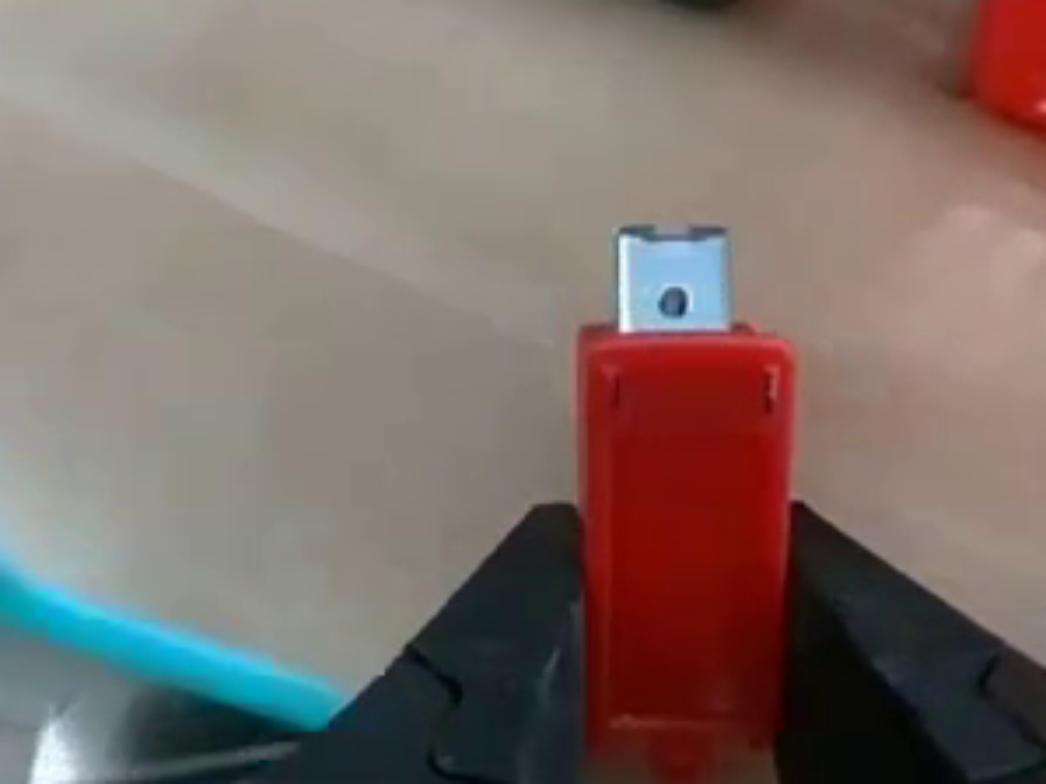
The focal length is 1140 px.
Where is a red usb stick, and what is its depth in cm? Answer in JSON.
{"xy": [680, 376], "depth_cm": 8.3}
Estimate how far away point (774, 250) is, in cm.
12.8
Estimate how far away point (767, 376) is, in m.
0.084
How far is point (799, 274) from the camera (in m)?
0.126
